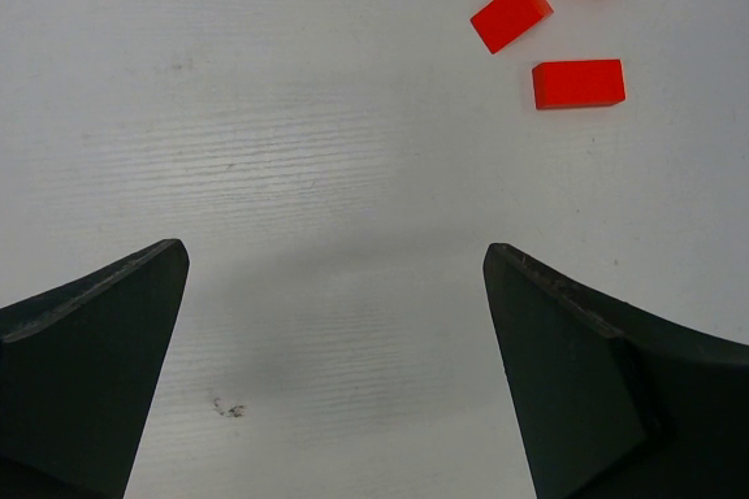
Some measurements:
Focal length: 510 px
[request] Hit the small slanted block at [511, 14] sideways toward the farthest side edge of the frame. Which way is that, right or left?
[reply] left
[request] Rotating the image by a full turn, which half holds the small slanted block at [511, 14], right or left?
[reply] right
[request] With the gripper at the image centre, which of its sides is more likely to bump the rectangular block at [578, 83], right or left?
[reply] right
